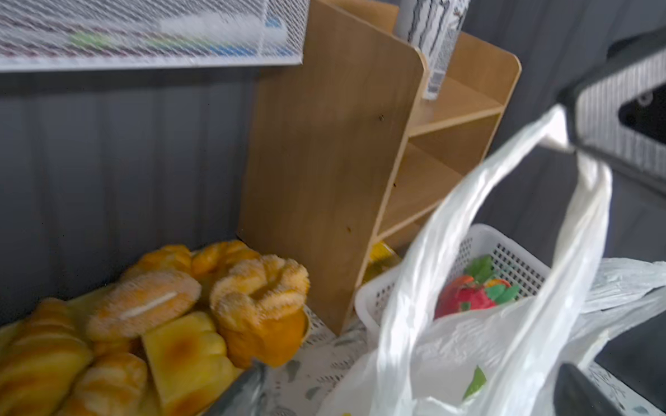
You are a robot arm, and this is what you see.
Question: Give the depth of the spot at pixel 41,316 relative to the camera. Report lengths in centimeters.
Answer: 50.3 centimeters

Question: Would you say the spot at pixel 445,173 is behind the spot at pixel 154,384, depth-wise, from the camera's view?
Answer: Yes

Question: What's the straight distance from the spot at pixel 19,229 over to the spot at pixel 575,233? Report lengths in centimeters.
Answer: 54.7 centimeters

